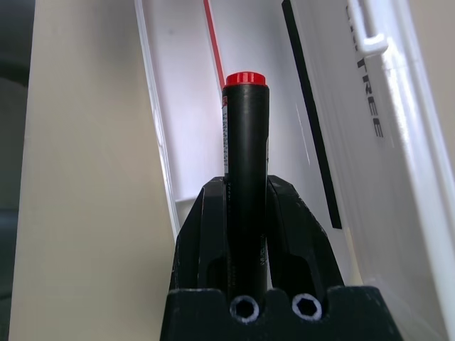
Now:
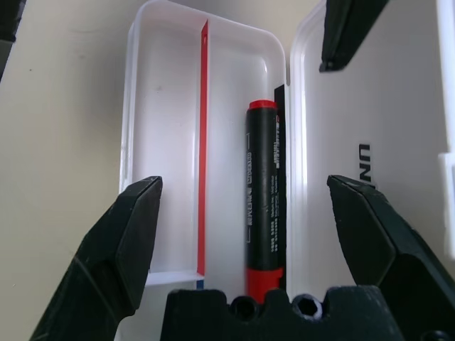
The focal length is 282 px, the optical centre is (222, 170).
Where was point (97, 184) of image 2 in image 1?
[123, 125]
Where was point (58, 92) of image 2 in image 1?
[74, 47]
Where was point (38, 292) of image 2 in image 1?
[90, 226]
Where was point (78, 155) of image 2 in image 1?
[102, 102]
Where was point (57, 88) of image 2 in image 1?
[72, 44]
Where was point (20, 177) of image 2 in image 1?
[56, 127]
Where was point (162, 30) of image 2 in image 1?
out of view
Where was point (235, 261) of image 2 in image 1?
hidden
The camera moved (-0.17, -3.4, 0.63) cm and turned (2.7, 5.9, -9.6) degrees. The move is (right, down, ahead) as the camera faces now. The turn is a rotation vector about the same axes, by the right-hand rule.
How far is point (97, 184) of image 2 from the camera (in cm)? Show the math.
Same point in image 1: (123, 125)
Lens distortion: small
Without the rotation = (123, 125) rotated by (-2.7, -5.9, 9.6) degrees = (98, 118)
Parallax in y = 118 - 184 = -66 px
Pixels from centre = 118 - 170 = -52 px
Depth = (focal length * move down - pixels from centre * move ahead) / parallax = (282 * (-3.4) - (-52) * 0.63) / (-66) = (-958.8 - (-32.76)) / (-66) = -926.04 / (-66) = 14.0 cm
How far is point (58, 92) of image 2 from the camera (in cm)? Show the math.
Same point in image 1: (74, 47)
Lens distortion: small
Without the rotation = (74, 47) rotated by (-2.7, -5.9, 9.6) degrees = (62, 30)
Parallax in y = 30 - 92 = -62 px
Pixels from centre = 30 - 170 = -140 px
Depth = (focal length * move down - pixels from centre * move ahead) / parallax = (282 * (-3.4) - (-140) * 0.63) / (-62) = (-958.8 - (-88.2)) / (-62) = -870.6 / (-62) = 14.0 cm
